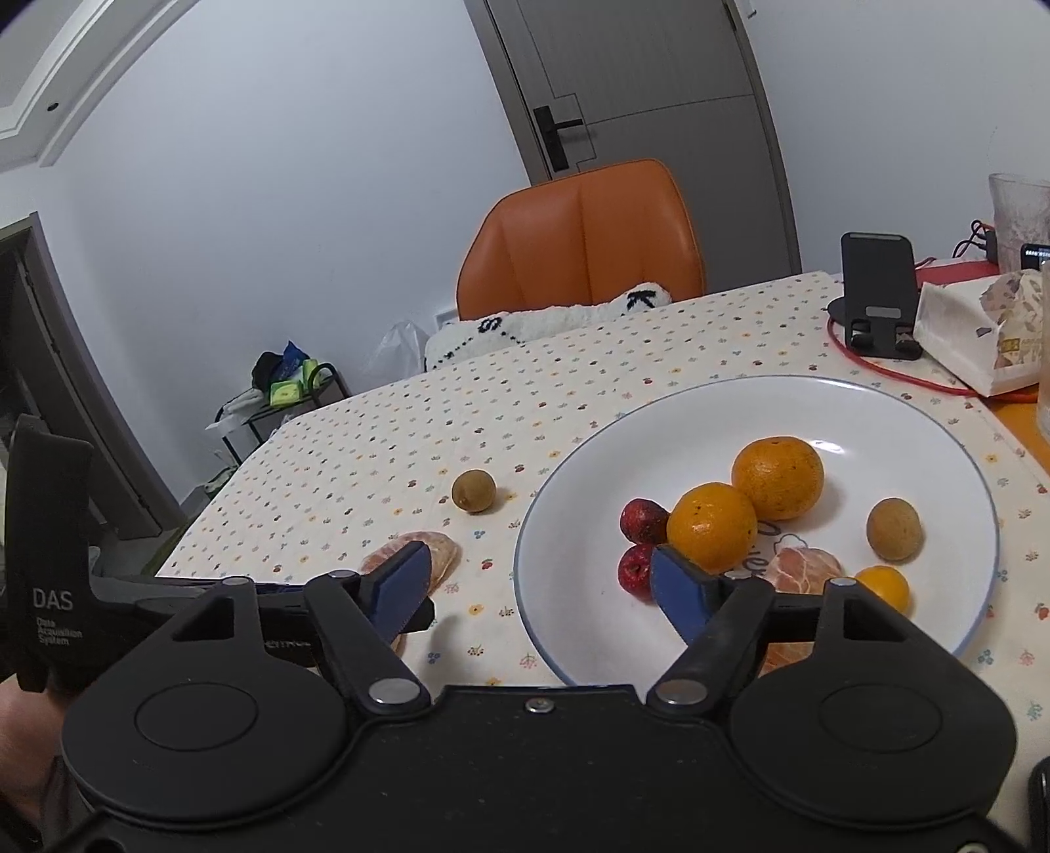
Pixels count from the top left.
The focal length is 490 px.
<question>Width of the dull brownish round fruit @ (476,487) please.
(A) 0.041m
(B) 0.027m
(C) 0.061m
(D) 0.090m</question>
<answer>B</answer>
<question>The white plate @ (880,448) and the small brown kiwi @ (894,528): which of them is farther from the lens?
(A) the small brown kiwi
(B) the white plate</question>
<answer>B</answer>
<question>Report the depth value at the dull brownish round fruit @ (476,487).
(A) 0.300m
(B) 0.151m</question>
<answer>A</answer>
